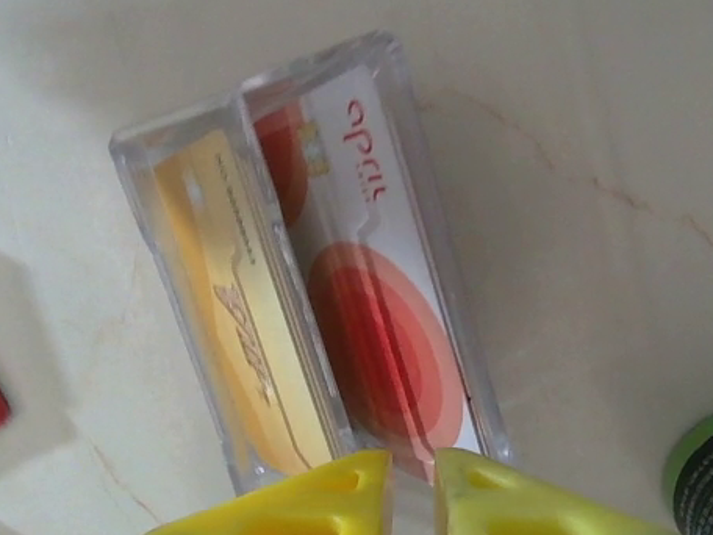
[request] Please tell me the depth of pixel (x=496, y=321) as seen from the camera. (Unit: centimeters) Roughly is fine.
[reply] 18 cm, roughly.
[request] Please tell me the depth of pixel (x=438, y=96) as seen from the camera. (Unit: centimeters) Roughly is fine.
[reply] 17 cm, roughly.
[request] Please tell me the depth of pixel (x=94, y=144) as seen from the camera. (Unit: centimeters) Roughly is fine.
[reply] 18 cm, roughly.
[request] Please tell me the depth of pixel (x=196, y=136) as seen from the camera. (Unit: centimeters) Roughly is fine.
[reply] 14 cm, roughly.
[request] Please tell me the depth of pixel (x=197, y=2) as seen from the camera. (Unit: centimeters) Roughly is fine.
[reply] 17 cm, roughly.
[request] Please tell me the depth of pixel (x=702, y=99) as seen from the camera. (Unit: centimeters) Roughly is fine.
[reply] 16 cm, roughly.
